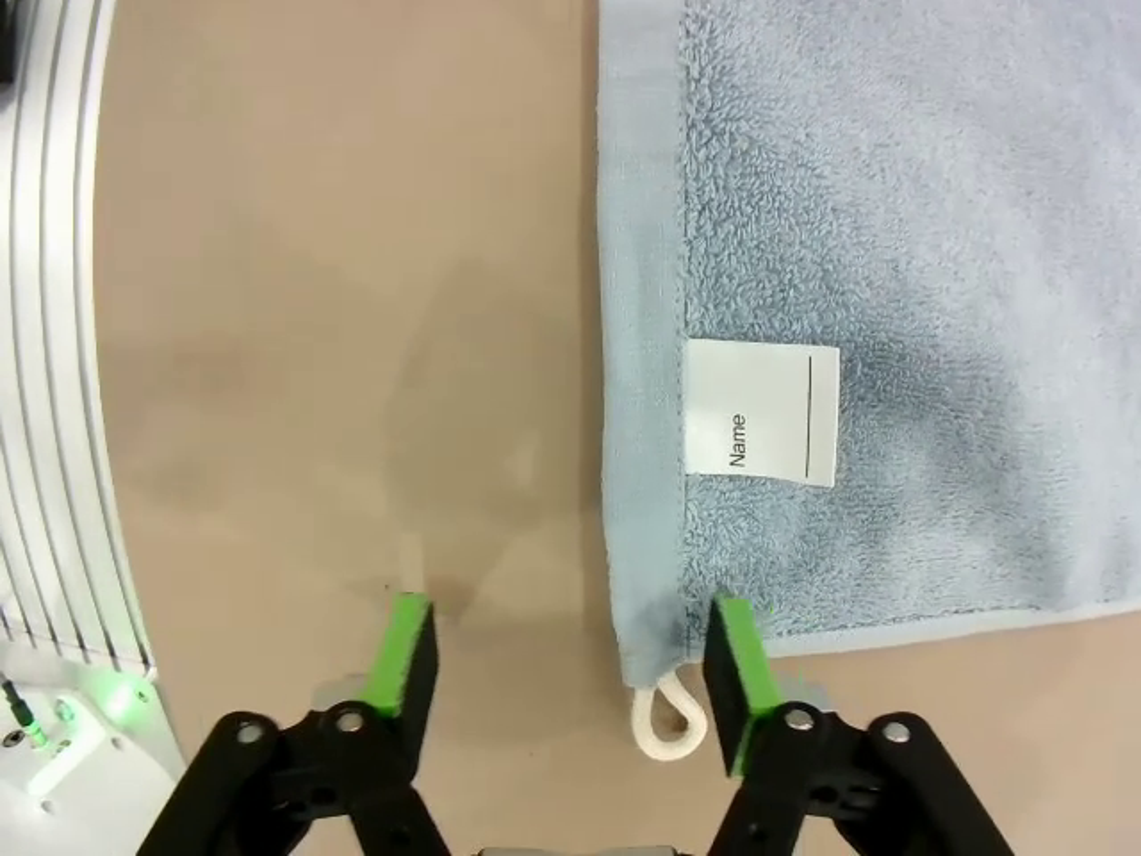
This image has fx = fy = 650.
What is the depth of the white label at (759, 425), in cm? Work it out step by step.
Real span ~ 3.0 cm
Edges: (756, 474), (764, 344)
Apparent span = sqrt((764 - 756)**2 + (474 - 344)**2) = 130 px
Distance from the camera = focal length * real span / apparent span = 650 * 3.0 / 130 = 15.0 cm
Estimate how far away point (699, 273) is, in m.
0.13
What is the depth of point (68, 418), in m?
0.28
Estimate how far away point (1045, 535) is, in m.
0.15
